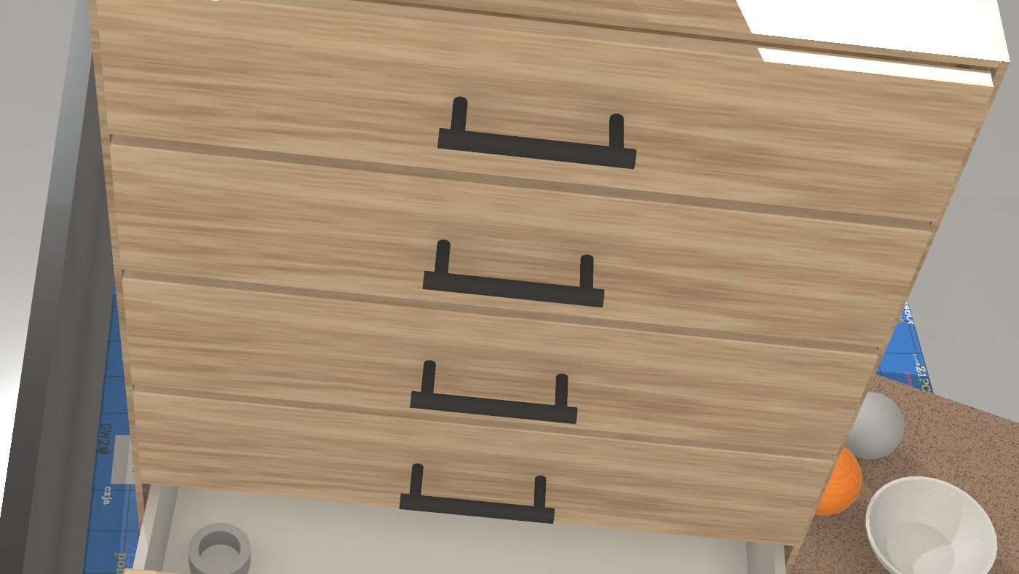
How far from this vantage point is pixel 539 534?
139.1 cm

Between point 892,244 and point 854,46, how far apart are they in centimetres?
14.8

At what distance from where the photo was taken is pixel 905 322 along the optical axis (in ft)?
5.23

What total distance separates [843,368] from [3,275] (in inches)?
60.23

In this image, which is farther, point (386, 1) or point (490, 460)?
point (490, 460)

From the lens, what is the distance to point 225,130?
38.49 inches

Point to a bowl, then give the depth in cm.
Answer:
(929, 529), 143.9 cm

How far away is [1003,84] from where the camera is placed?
2.83m

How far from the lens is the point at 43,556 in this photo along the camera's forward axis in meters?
1.28

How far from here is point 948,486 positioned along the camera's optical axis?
4.704 ft

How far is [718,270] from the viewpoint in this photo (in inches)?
41.26

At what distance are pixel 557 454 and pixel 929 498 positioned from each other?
403 mm

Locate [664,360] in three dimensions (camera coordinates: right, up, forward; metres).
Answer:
(0.099, -0.047, 1.116)

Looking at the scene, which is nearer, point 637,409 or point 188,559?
point 637,409

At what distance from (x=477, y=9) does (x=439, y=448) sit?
0.38 meters

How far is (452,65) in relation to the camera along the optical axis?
934 mm

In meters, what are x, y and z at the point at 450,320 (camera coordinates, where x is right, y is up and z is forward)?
(-0.037, -0.021, 1.094)
